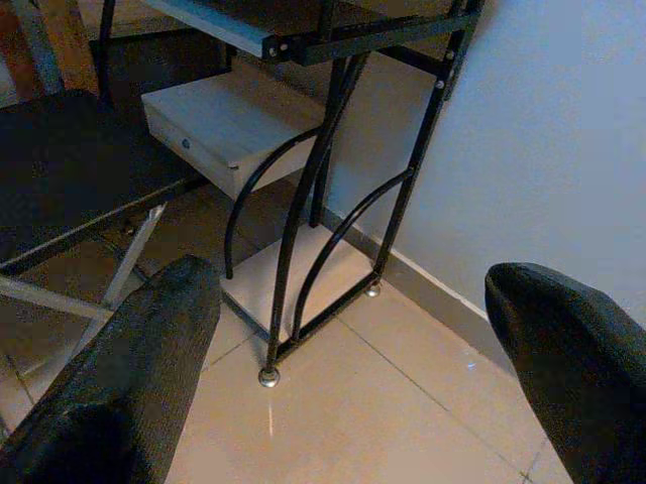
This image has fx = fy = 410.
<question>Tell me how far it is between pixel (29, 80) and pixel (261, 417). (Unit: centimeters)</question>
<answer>104.7 centimeters.</answer>
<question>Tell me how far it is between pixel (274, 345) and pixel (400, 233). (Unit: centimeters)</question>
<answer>36.7 centimeters.</answer>
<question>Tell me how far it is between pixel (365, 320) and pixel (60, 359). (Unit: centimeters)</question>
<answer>63.0 centimeters.</answer>
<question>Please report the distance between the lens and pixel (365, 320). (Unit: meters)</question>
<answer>0.936 meters.</answer>
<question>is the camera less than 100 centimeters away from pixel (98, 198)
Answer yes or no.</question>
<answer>Yes.</answer>
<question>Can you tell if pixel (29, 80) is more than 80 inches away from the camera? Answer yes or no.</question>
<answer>No.</answer>
